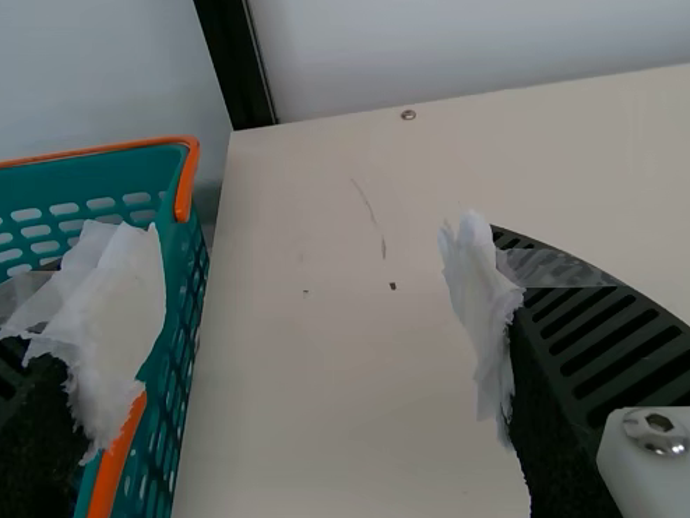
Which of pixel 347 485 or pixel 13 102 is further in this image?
pixel 13 102

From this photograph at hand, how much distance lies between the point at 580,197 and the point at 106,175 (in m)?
0.355

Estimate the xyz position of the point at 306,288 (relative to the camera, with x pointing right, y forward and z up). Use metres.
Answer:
(-0.024, 0.348, -0.018)

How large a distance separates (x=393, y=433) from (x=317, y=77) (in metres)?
0.332

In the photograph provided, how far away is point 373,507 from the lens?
0.257 metres

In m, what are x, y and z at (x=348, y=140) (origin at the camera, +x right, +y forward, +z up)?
(0.003, 0.448, 0.098)

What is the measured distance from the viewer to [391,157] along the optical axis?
0.425 meters

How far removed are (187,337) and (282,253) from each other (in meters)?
0.085

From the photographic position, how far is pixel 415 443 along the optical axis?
0.899 ft

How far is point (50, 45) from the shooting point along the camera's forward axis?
0.461 meters

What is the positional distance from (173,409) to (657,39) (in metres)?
0.504

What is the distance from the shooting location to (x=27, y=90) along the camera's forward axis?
1.602ft

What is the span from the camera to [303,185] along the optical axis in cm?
41.6

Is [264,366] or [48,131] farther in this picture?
[48,131]

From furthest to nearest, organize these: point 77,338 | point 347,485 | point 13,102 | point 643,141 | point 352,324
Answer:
point 13,102 > point 643,141 > point 352,324 > point 347,485 > point 77,338

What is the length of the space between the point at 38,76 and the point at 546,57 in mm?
460

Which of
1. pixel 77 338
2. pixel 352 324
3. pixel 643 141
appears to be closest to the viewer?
pixel 77 338

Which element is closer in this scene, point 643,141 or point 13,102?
point 643,141

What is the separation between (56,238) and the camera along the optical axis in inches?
18.23

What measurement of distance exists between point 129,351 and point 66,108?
0.479 m

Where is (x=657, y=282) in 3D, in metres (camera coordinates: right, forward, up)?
(0.184, 0.318, -0.014)

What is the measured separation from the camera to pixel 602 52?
1.595 ft

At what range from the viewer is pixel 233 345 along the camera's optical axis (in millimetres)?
326
